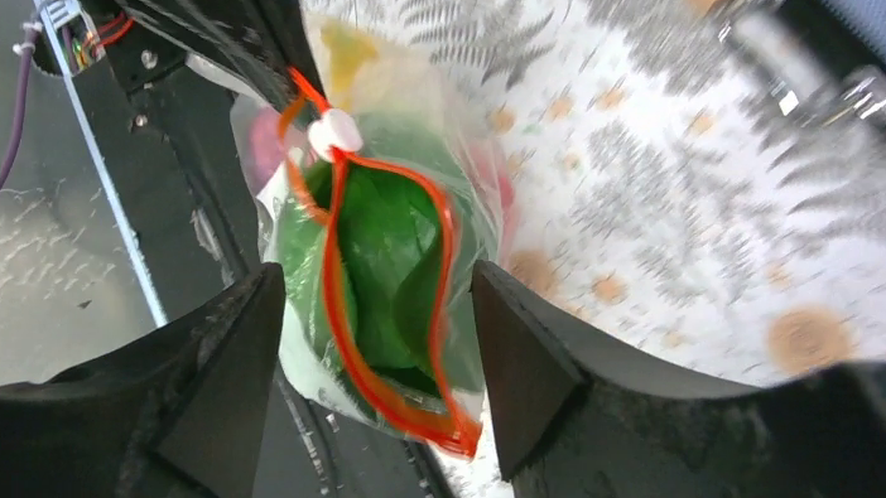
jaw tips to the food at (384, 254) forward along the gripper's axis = 0.018 m
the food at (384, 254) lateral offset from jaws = Right: 0.002 m
